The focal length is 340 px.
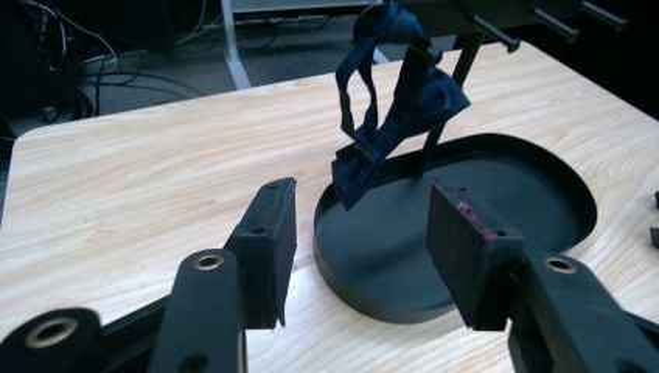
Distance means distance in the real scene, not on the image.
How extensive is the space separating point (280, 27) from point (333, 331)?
6.619 ft

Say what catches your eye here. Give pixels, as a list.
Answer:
- hanging bow tie [389, 109]

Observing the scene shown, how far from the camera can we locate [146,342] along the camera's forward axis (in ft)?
0.200

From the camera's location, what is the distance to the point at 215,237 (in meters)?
0.309

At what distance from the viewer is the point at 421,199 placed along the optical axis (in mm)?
355

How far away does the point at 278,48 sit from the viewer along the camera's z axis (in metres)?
1.798

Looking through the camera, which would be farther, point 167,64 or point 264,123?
point 167,64

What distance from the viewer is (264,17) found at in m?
1.958

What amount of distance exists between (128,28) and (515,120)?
5.236 feet

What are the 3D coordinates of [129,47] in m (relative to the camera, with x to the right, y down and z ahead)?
(-0.961, -0.672, 1.617)

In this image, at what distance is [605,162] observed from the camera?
0.423 metres

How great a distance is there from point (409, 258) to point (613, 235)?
22.5 centimetres

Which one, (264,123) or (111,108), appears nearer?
(264,123)

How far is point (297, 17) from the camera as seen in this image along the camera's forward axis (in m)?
2.043

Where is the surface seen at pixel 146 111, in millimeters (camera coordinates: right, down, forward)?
(-225, -93, 415)

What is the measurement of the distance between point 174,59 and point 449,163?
5.396 ft

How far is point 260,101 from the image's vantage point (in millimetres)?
445

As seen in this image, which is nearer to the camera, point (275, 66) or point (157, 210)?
point (157, 210)
